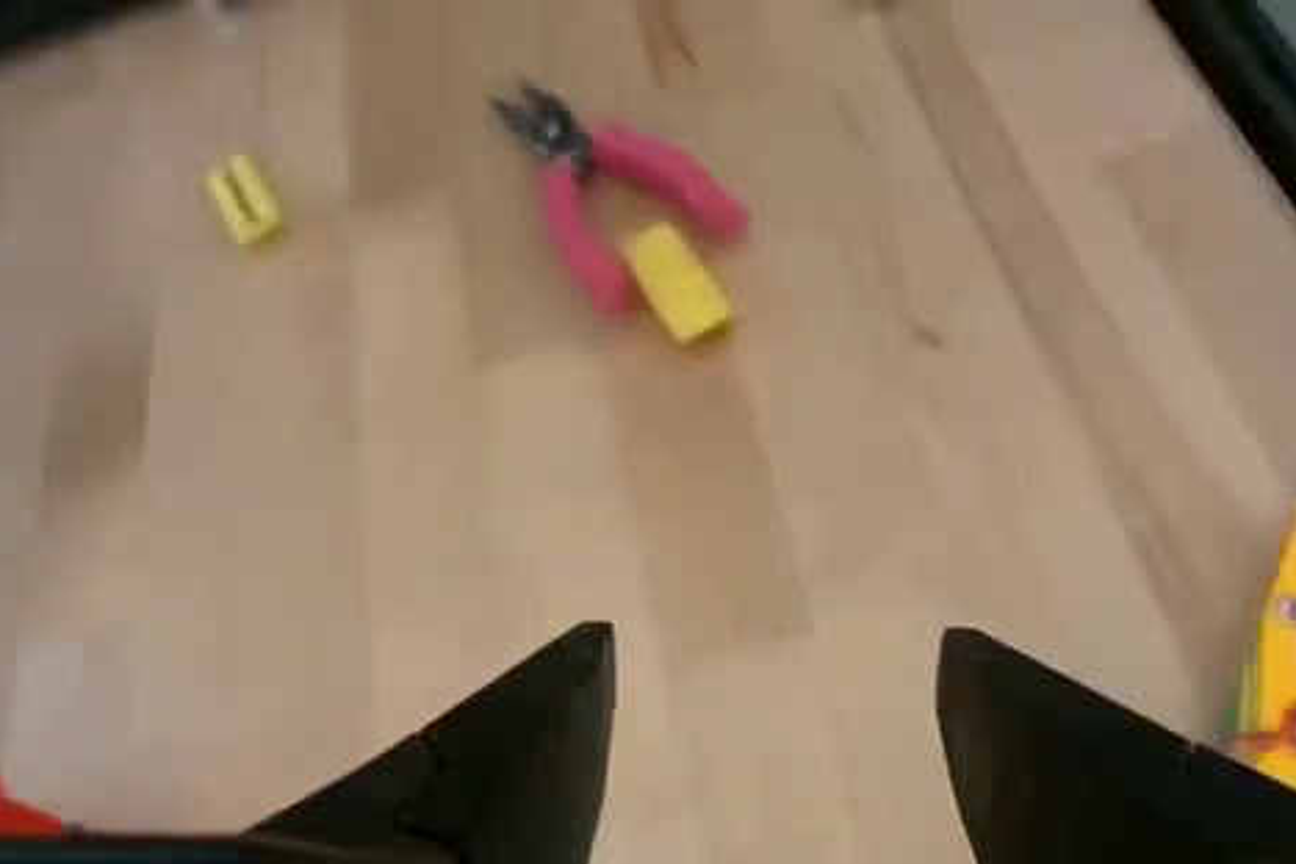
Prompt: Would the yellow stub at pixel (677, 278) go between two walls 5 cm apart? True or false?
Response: True

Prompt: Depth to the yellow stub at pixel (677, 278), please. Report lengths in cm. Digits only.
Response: 32.0

